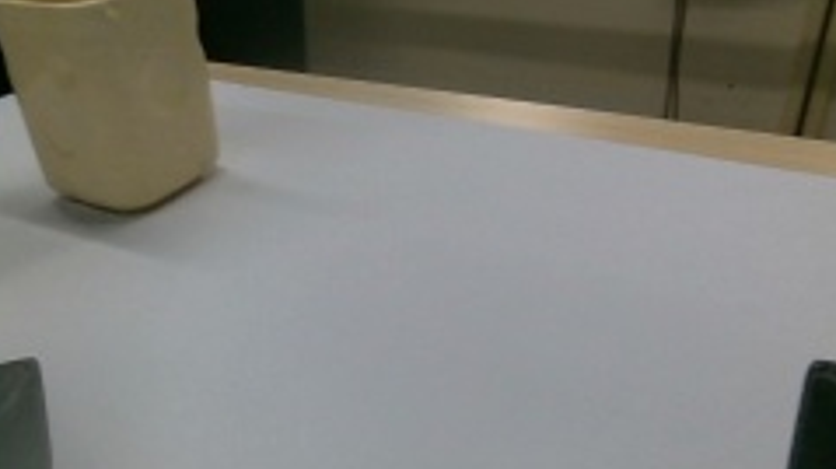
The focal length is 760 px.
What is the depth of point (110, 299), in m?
0.337
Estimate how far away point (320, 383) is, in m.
0.274
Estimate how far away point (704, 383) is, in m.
0.254
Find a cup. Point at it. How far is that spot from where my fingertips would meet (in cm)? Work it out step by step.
Where the fingertips would meet: at (404, 379), depth ≈ 11.2 cm
Cup: at (96, 26), depth ≈ 34.8 cm
Ahead = object depth - fingertip depth = 34.8 - 11.2 = 23.6 cm
Right of the fingertips ≈ -12.3 cm
Down from the fingertips ≈ -14.8 cm
Total distance = √(ahead² + right² + down²) = √(23.6² + (-12.3)² + (-14.8)²) = 30.5 cm
